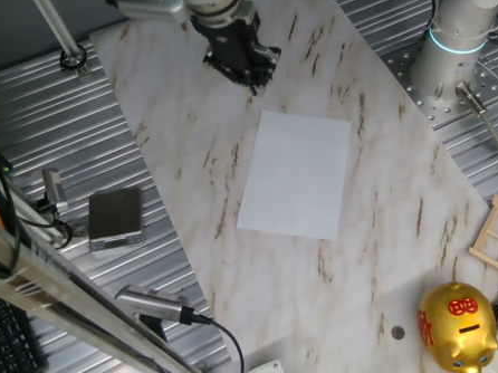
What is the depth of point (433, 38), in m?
1.09
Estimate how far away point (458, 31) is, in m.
1.03
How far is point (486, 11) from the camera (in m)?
0.98
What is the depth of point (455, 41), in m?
1.05
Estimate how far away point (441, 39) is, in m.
1.07
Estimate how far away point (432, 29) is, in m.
1.09
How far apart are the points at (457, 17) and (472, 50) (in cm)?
10.4
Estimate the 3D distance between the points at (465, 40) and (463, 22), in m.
0.05
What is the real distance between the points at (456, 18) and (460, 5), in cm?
3.4
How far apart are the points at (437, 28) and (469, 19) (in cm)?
8.5
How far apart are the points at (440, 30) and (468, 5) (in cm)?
10.0
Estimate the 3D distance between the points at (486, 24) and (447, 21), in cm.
7.6
